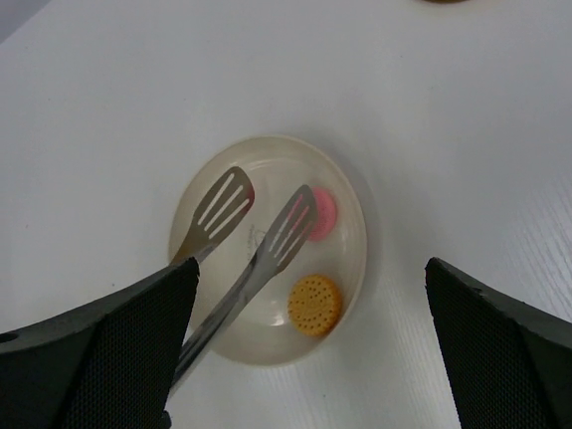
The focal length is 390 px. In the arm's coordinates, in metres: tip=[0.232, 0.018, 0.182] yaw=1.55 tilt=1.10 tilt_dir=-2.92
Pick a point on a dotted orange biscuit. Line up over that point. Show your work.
Dotted orange biscuit: at (314, 302)
Spot straight below the gripper: (403, 270)
Error right in the image ≈ -0.067 m
Error up in the image ≈ -0.024 m
Image right, in the arm's axes = (cos(yaw), sin(yaw)) = (cos(1.55), sin(1.55)) = (0.021, 1.000)
Image up, in the arm's axes = (-sin(yaw), cos(yaw)) = (-1.000, 0.021)
Move = error right × image right + error up × image up = -0.067 × (0.021, 1.000) + (-0.024) × (-1.000, 0.021) = (0.023, -0.068) m
New position = tip + move = (0.232, 0.018) + (0.023, -0.068) = (0.255, -0.050) m
Distance to move = √(0.023² + (-0.068)²) = 0.072 m
Lined up before moving (within 0.02 m)? 0.072 ≥ 0.02, so no
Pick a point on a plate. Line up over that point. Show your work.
Plate: at (280, 162)
Spot straight below the gripper: (403, 270)
Error right in the image ≈ -0.106 m
Error up in the image ≈ 0.097 m
Image right, in the arm's axes = (cos(yaw), sin(yaw)) = (cos(1.55), sin(1.55)) = (0.021, 1.000)
Image up, in the arm's axes = (-sin(yaw), cos(yaw)) = (-1.000, 0.021)
Move = error right × image right + error up × image up = -0.106 × (0.021, 1.000) + 0.097 × (-1.000, 0.021) = (-0.099, -0.104) m
New position = tip + move = (0.232, 0.018) + (-0.099, -0.104) = (0.133, -0.086) m
Distance to move = √((-0.099)² + (-0.104)²) = 0.144 m
Lined up before moving (within 0.02 m)? 0.144 ≥ 0.02, so no
